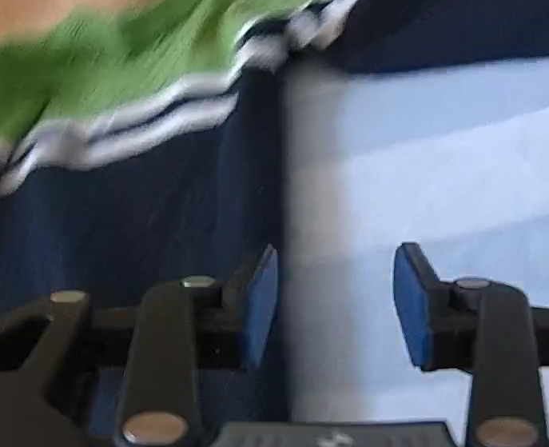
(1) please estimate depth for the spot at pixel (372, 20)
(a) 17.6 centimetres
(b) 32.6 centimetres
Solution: (b) 32.6 centimetres
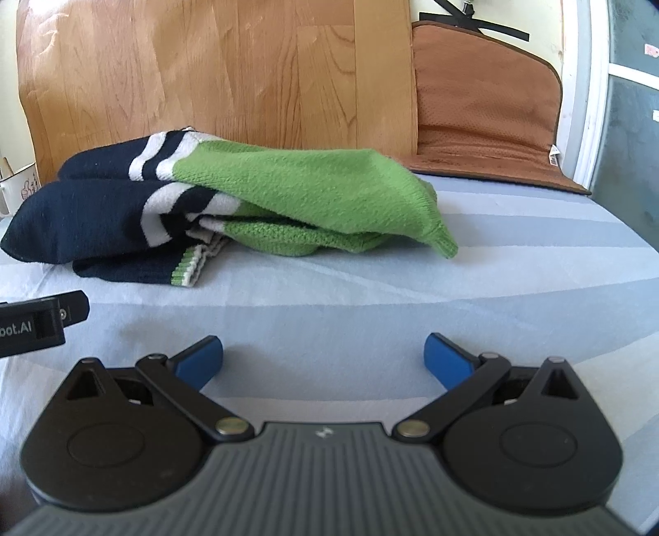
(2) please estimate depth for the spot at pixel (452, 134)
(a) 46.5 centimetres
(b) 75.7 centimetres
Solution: (a) 46.5 centimetres
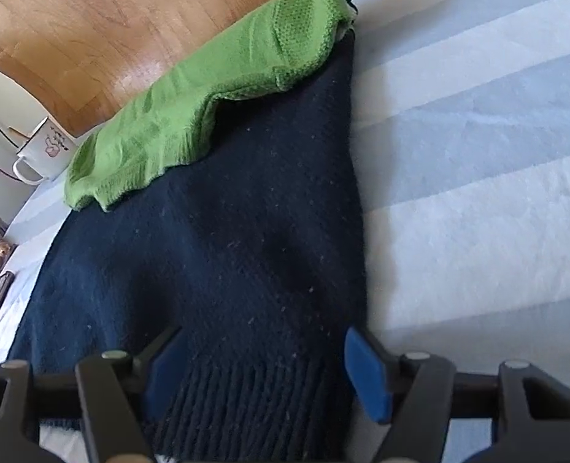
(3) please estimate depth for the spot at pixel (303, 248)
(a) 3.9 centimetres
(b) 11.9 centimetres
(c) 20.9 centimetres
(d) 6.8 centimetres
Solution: (c) 20.9 centimetres
